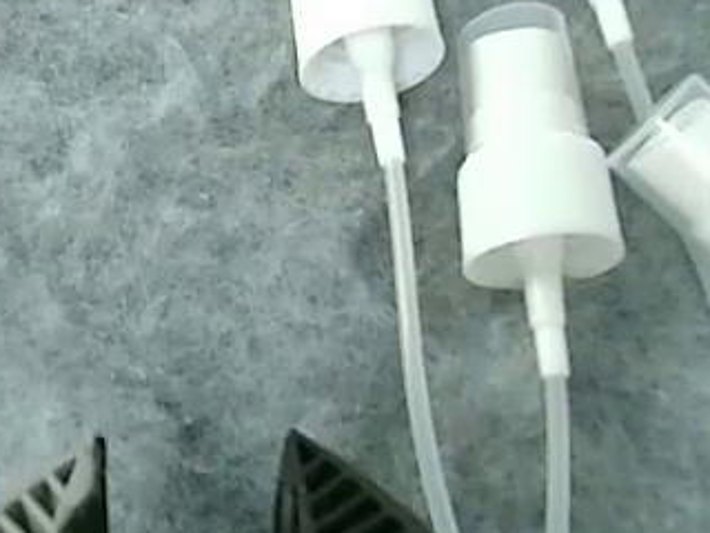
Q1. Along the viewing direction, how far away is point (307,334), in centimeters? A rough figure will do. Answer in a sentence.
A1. Point (307,334) sits 15 cm from the camera.

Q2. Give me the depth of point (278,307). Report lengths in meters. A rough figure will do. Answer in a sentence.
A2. The distance from the camera to point (278,307) is 0.15 m.

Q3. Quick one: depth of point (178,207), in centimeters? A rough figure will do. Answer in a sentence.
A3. The camera sees point (178,207) at a depth of 15 cm.

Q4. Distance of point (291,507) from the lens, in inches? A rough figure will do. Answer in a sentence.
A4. The range from the camera to point (291,507) is 5 in.

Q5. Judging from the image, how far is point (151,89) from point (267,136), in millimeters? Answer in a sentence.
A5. The straight-line distance between point (151,89) and point (267,136) is 20 mm.

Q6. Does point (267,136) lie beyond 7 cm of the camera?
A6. Yes

